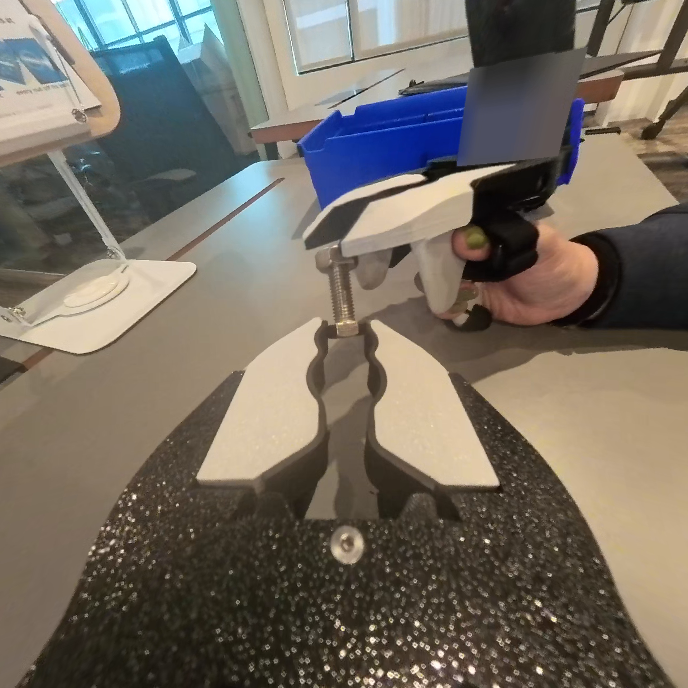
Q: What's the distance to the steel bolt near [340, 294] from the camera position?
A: 125 millimetres
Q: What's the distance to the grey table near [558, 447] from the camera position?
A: 157 millimetres
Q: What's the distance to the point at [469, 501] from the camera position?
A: 60 millimetres
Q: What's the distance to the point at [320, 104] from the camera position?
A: 887 millimetres
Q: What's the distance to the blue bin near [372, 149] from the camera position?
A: 320 millimetres
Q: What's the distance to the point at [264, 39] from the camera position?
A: 3253 millimetres
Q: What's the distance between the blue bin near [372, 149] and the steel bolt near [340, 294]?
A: 278 millimetres
